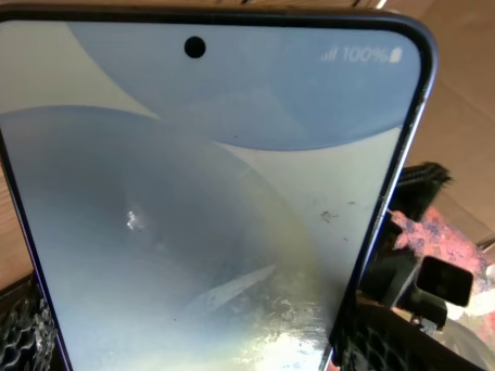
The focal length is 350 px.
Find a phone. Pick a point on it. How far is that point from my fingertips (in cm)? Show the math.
Where the fingertips would meet: pixel (196, 300), depth ≈ 9.5 cm
Phone: pixel (202, 127), depth ≈ 6.1 cm
Forward = object depth − fingertip depth = 6.1 − 9.5 = -3.4 cm
Right of the fingertips ≈ 0.1 cm
Down from the fingertips ≈ -4.2 cm
Straight-line distance = √(forward² + right² + down²) = √((-3.4)² + 0.1² + (-4.2)²) = 5.4 cm
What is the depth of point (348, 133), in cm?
6.1
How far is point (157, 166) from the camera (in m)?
0.07
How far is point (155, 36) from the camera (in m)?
0.05
